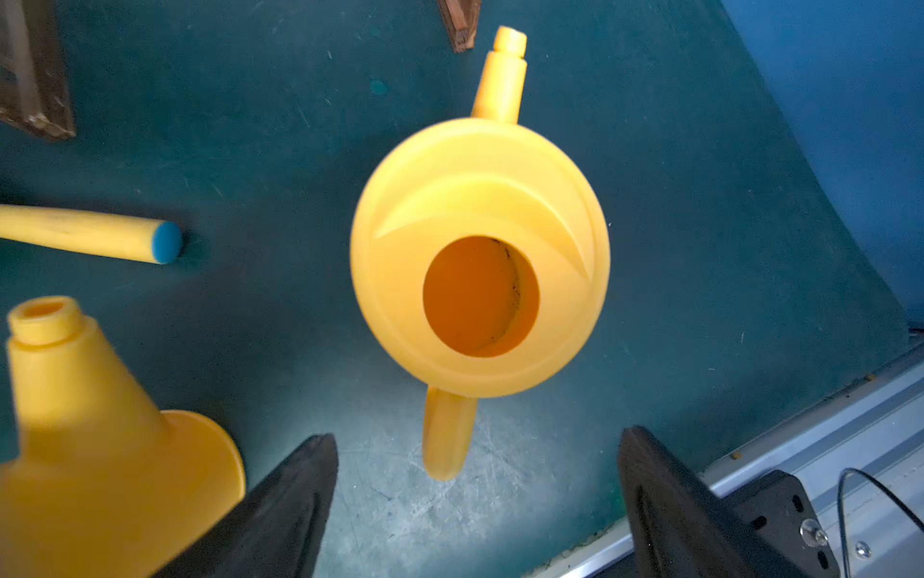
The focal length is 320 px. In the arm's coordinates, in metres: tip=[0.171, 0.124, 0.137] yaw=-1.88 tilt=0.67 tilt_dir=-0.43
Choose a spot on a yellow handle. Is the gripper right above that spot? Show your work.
Yellow handle: pixel (82, 231)
Where the gripper would land: (446, 394)
Offset right in the picture ≈ -0.220 m
Offset up in the picture ≈ 0.091 m
Picture right, in the arm's axes = (cos(yaw), sin(yaw)) = (cos(-1.88), sin(-1.88)) = (-0.304, -0.953)
Picture up, in the arm's axes = (-sin(yaw), cos(yaw)) = (0.953, -0.304)
Move = offset right * picture right + offset up * picture up = -0.220 * (-0.304, -0.953) + 0.091 * (0.953, -0.304) = (0.154, 0.182) m
New position = tip + move = (0.171, 0.124) + (0.154, 0.182) = (0.325, 0.306) m
Length of the move = sqrt(0.154^2 + 0.182^2) = 0.238 m
Lined up (within 0.02 m)? 0.238 >= 0.02, so no
